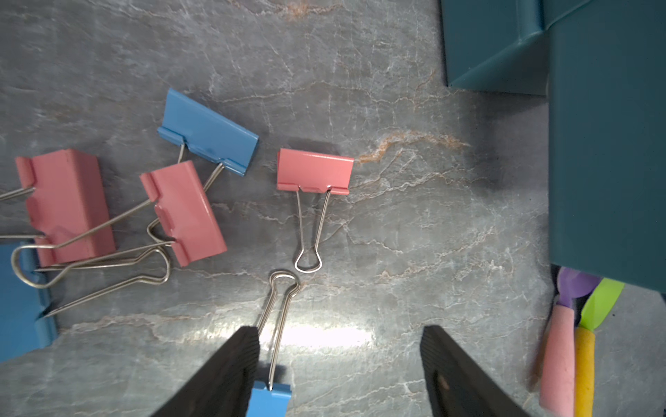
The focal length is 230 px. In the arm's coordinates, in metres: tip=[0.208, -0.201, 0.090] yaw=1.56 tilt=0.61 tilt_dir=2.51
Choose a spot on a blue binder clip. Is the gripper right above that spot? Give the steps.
Blue binder clip: pixel (269, 400)
Where the gripper would land: (294, 283)
Offset right in the picture: about -0.019 m
Offset up in the picture: about -0.065 m
Picture right, in the arm's axes = (cos(yaw), sin(yaw)) = (cos(1.56), sin(1.56)) = (0.011, 1.000)
Picture up, in the arm's axes = (-sin(yaw), cos(yaw)) = (-1.000, 0.011)
Move = offset right * picture right + offset up * picture up = -0.019 * (0.011, 1.000) + (-0.065) * (-1.000, 0.011) = (0.065, -0.020) m
New position = tip + move = (0.208, -0.201) + (0.065, -0.020) = (0.273, -0.221) m
Distance to move = sqrt(0.065^2 + (-0.020)^2) = 0.068 m
Lined up (within 0.02 m)? 0.068 >= 0.02, so no
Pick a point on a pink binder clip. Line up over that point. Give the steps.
Pink binder clip: pixel (308, 171)
Where the gripper would land: (294, 283)
Offset right in the picture: about 0.006 m
Offset up in the picture: about 0.073 m
Picture right, in the arm's axes = (cos(yaw), sin(yaw)) = (cos(1.56), sin(1.56)) = (0.011, 1.000)
Picture up, in the arm's axes = (-sin(yaw), cos(yaw)) = (-1.000, 0.011)
Move = offset right * picture right + offset up * picture up = 0.006 * (0.011, 1.000) + 0.073 * (-1.000, 0.011) = (-0.073, 0.007) m
New position = tip + move = (0.208, -0.201) + (-0.073, 0.007) = (0.135, -0.194) m
Distance to move = sqrt((-0.073)^2 + 0.007^2) = 0.073 m
Already lined up (within 0.02 m)? 0.073 >= 0.02, so no
